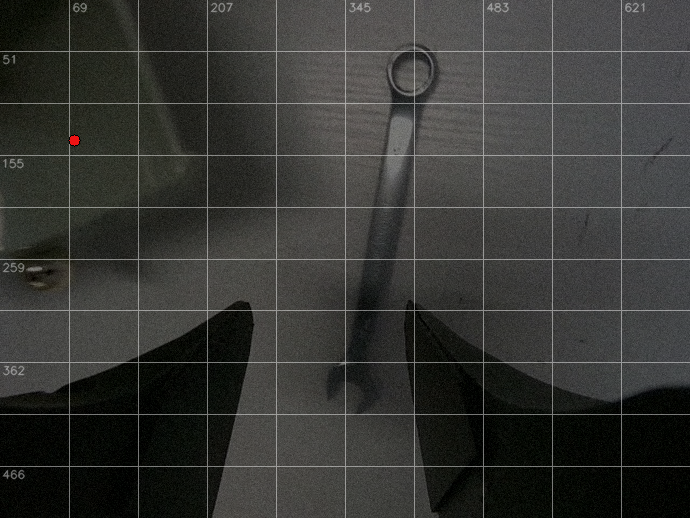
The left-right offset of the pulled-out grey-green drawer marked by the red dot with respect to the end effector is 15.1cm to the left.
